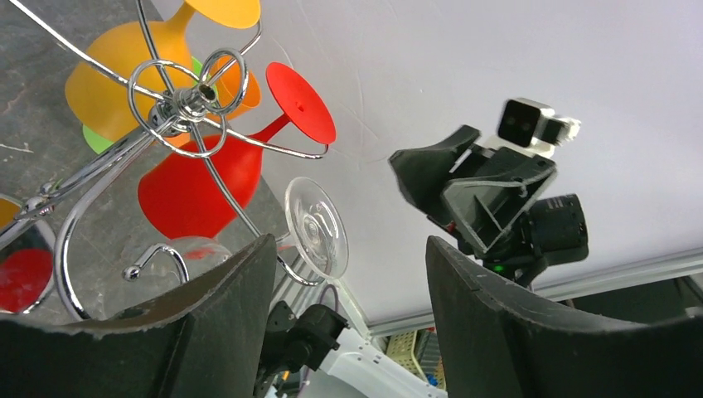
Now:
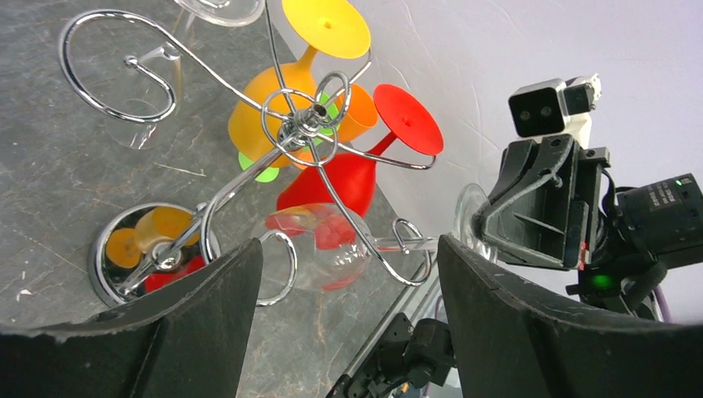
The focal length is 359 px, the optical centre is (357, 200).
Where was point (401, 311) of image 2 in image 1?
[282, 299]
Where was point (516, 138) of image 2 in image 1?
[395, 128]
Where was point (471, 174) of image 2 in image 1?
[352, 161]
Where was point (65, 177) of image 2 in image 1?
out of view
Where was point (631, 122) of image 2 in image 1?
[487, 122]
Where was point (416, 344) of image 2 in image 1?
[300, 333]
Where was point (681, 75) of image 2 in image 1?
[524, 86]
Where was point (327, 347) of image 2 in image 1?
hidden
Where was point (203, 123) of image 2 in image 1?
[26, 81]
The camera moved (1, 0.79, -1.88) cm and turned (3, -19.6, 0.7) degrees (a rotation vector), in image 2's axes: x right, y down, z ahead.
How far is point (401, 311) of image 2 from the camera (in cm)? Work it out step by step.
Same point in image 1: (282, 299)
Lens distortion: small
With the camera's turn undone = (282, 299) rotated by (-3, 19.6, -0.7) degrees = (407, 319)
Disparity in y = 319 − 311 = 8 px, too small to triangulate
Depth ≈ 69.1 cm
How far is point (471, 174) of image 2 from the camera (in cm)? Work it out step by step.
Same point in image 1: (352, 161)
Lens distortion: small
With the camera's turn undone = (352, 161) rotated by (-3, 19.6, -0.7) degrees = (479, 178)
Disparity in x = 479 − 471 = 8 px, too small to triangulate
Depth ≈ 72.6 cm
